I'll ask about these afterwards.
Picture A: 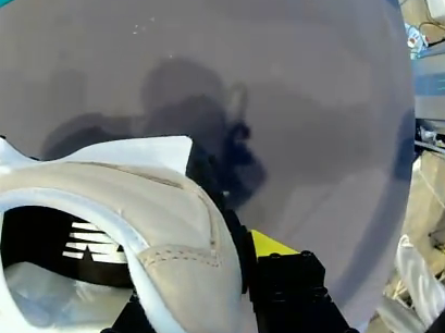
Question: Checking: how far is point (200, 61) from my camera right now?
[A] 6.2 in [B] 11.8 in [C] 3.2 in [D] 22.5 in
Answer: B

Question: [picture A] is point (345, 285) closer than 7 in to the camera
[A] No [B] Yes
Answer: A

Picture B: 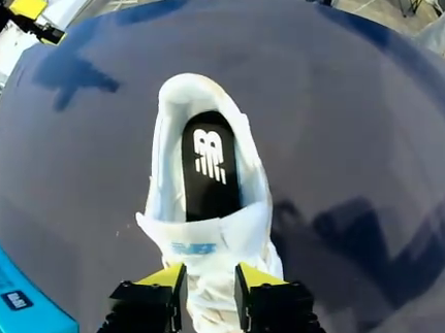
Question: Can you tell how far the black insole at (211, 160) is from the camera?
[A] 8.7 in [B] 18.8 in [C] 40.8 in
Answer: A

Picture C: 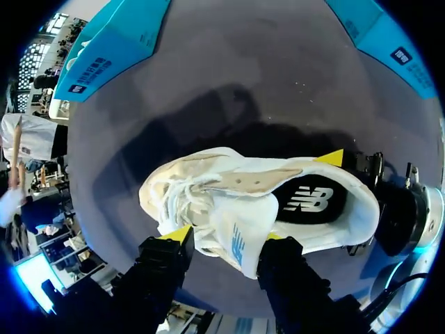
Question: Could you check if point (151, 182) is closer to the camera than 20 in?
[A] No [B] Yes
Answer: B

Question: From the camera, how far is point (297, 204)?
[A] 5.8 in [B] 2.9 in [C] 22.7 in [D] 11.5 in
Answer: A

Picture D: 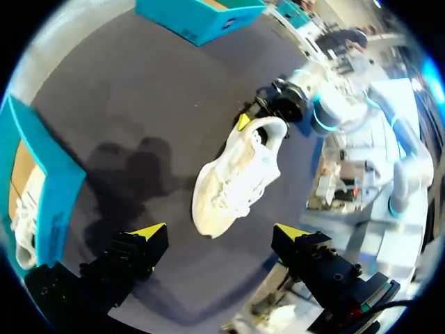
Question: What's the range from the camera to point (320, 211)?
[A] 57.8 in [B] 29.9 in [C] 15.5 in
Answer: B

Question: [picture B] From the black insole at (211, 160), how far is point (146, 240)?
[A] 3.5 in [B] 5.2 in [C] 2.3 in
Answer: B

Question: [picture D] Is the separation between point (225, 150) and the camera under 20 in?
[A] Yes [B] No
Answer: A

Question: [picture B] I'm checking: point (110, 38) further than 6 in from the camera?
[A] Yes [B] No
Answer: A

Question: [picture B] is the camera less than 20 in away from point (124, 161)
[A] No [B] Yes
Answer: B

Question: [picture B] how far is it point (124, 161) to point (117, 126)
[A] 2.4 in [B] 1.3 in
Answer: A

